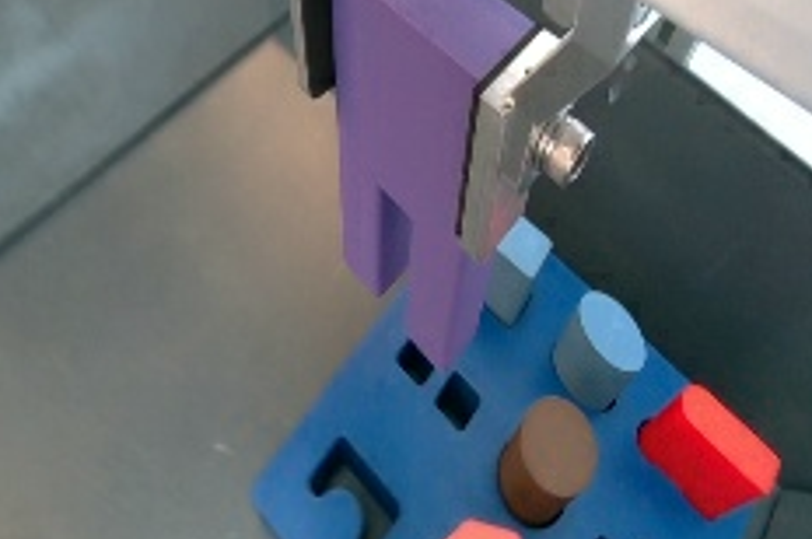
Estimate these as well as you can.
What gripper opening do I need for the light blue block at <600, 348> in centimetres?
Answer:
5.3 centimetres.
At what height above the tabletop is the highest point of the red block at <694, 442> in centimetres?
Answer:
10.1 centimetres.
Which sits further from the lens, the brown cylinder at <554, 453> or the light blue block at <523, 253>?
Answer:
The light blue block.
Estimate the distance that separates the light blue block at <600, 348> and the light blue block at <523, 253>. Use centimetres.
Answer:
6.0 centimetres.
